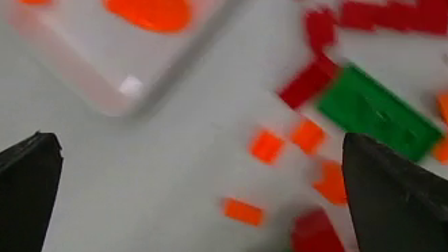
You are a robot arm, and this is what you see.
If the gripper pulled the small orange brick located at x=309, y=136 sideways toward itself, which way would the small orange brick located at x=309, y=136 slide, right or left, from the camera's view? left
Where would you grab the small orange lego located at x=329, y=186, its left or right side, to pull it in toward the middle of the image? left
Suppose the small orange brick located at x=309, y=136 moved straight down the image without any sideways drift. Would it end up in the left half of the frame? no
